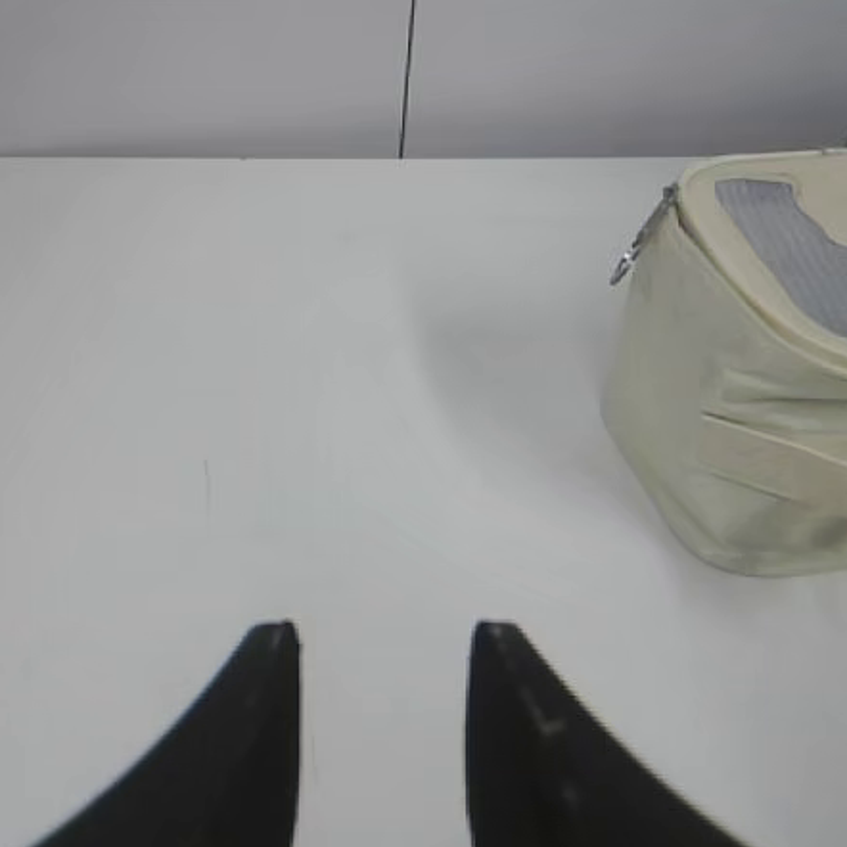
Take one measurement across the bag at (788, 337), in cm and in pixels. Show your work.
True size ≈ 18.3 cm
Endpoints: (788, 154), (788, 575)
Apparent size = 575 - 154 = 421 px
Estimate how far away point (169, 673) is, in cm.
36.7
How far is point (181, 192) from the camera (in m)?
0.609
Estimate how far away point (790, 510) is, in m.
0.394
